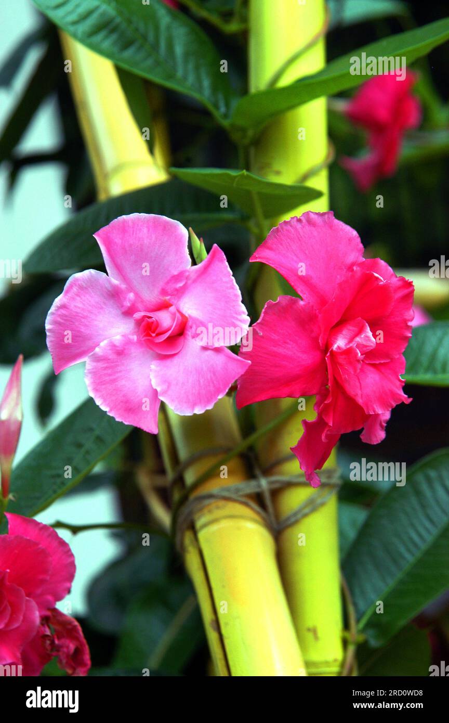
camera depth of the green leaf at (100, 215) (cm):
50.0
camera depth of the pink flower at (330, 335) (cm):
37.4
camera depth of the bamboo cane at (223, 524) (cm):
44.8
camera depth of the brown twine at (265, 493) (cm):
46.6
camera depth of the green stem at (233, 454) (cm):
46.2
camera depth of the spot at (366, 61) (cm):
43.7
